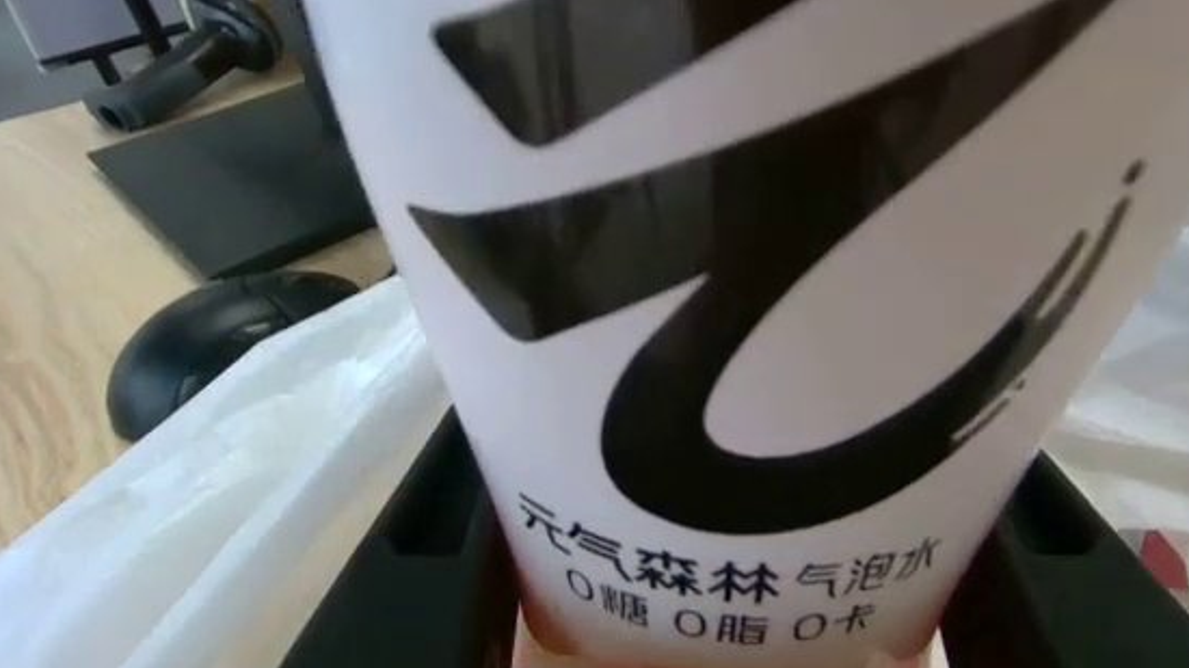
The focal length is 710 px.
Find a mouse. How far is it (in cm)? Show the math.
Position in the image: (238, 310)
Edges: (106, 403), (300, 272)
Size in pixels = √((300 − 106)² + (403 − 272)²) = 234 px
Real size ≈ 7.3 cm
Depth = focal length × real size ÷ size in pixels = 710 × 7.3 ÷ 234 = 22.1 cm
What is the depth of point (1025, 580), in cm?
7.4
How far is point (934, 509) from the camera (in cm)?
6.5
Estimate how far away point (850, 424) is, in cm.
5.6
